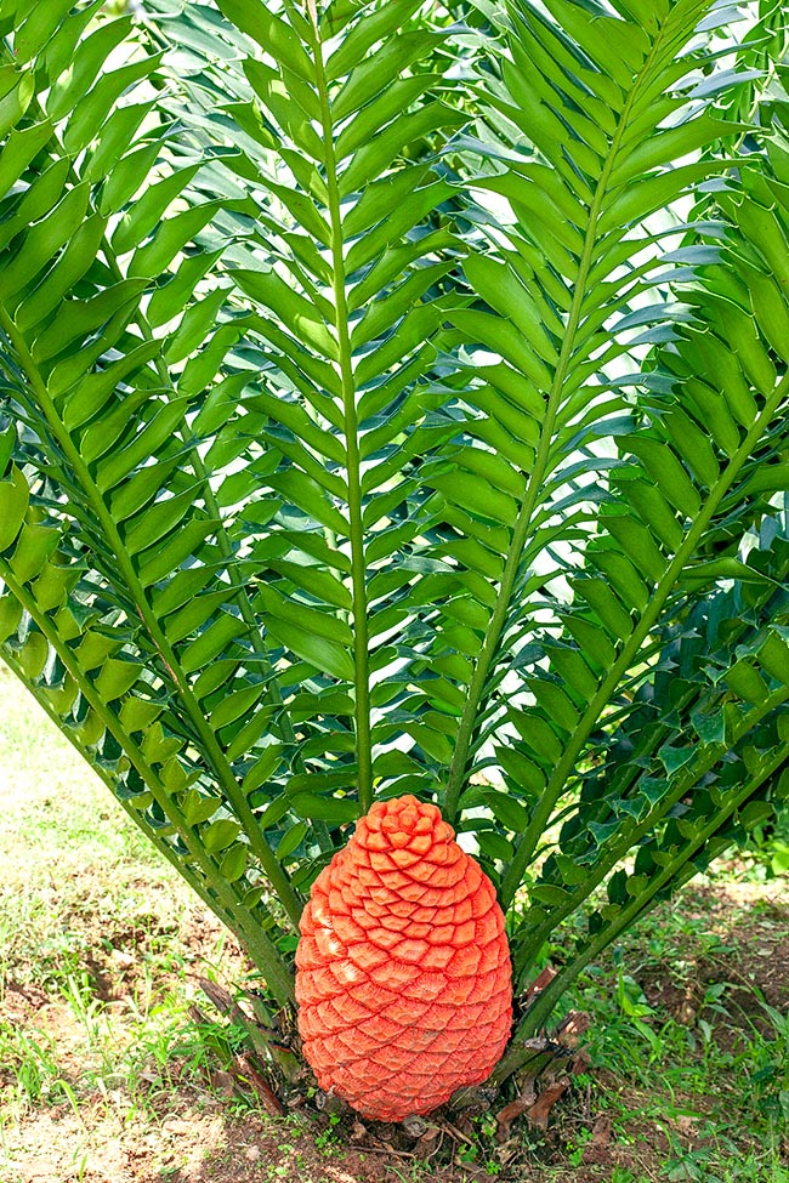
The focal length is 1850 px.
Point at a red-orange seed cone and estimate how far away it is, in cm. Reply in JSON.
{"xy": [403, 966], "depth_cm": 210.4}
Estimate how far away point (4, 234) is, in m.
1.91
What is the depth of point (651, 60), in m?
1.79
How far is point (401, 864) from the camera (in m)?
2.09
